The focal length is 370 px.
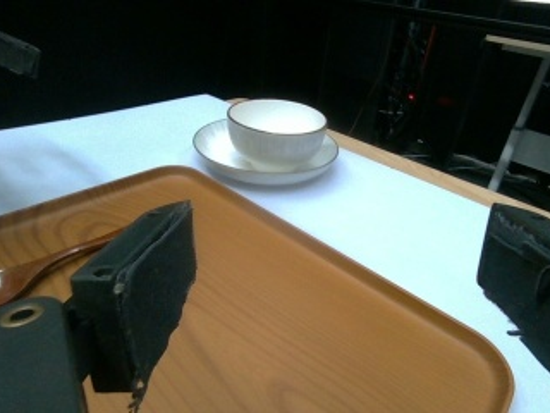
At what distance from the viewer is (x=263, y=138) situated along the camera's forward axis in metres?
0.389

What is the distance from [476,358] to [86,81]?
1.037m

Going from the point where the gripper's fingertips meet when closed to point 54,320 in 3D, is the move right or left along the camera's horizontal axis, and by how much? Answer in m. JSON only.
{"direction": "left", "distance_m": 0.051}

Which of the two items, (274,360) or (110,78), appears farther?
(110,78)

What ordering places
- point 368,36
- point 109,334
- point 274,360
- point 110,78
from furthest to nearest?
point 368,36, point 110,78, point 274,360, point 109,334

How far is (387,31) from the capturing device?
1.547 metres

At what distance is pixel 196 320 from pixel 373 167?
0.334 meters

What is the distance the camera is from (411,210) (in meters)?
0.413

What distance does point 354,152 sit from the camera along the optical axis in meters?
0.582

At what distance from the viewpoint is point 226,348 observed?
0.242m

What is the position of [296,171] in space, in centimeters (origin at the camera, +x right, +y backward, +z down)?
(2.5, -41.6, -3.9)

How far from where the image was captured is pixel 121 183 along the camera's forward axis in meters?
0.395

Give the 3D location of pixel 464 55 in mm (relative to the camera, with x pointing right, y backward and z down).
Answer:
(874, -1653, -693)

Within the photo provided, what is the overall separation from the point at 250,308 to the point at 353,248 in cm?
12.2

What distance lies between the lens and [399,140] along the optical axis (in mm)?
1933

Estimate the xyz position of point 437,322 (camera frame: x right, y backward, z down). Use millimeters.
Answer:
(119, -265, 85)

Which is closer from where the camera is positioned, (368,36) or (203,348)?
(203,348)

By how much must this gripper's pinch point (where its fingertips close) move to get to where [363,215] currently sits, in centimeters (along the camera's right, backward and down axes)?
(7.9, -28.4, 0.4)

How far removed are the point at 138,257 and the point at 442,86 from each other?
6.489 ft

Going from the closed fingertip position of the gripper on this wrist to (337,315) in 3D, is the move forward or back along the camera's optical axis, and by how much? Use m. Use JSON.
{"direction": "forward", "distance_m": 0.161}

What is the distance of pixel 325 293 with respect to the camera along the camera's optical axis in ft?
0.954

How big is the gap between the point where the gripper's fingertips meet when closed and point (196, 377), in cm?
16.0

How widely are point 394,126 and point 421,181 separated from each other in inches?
60.59

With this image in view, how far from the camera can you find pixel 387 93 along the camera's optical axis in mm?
1781

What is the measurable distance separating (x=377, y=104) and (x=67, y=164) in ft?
5.073

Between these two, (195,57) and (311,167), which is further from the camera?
(195,57)

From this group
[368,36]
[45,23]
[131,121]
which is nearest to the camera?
[131,121]
